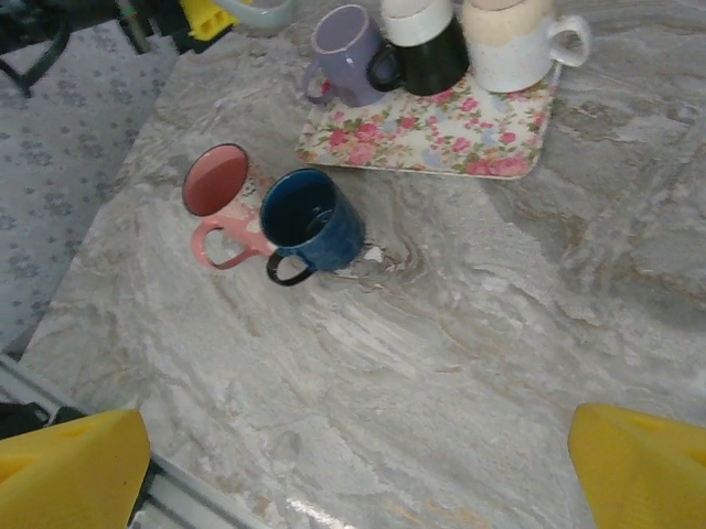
Question: Someone sees this photo directly on a screen. Which half, right or left, should they look at to find the red mug?
Answer: left

Question: With x growing to the right, is centre_x minus the red mug's x greater than zero?
Answer: yes

